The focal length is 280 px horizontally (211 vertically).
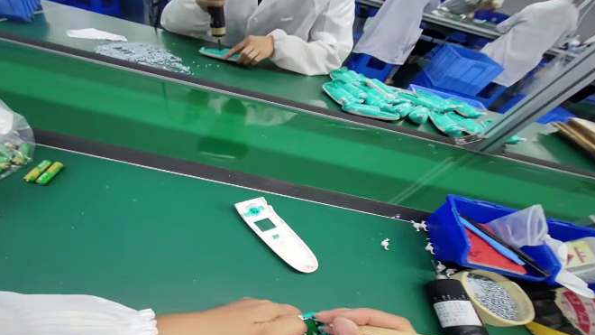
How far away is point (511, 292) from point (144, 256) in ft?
1.399

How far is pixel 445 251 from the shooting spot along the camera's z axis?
370 mm

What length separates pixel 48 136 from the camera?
0.322 m

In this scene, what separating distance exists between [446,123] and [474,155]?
4.90 inches

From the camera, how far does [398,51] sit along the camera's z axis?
3.126 m

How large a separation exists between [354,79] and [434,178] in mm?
396

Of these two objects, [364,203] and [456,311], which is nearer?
[456,311]

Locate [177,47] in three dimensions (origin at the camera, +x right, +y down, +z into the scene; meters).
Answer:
(-0.308, -0.395, 0.787)

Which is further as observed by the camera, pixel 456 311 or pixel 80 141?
pixel 80 141

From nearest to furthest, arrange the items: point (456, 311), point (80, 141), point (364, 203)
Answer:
point (456, 311) < point (80, 141) < point (364, 203)

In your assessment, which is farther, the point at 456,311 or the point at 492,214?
the point at 492,214

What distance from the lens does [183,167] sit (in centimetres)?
36.9

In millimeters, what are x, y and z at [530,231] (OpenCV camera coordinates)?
(263, 102, 367)

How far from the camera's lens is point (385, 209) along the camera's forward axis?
0.431 m

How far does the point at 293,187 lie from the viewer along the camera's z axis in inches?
15.63

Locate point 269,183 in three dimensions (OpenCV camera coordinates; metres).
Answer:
(-0.039, 0.028, 0.386)

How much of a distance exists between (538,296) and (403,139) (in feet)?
1.726

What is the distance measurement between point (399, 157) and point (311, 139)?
0.715 ft

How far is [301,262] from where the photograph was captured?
0.939 feet

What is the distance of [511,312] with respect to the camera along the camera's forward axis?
32.9cm

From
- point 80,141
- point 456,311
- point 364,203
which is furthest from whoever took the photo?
point 364,203

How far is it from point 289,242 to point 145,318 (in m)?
0.187

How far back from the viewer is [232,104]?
1.066m
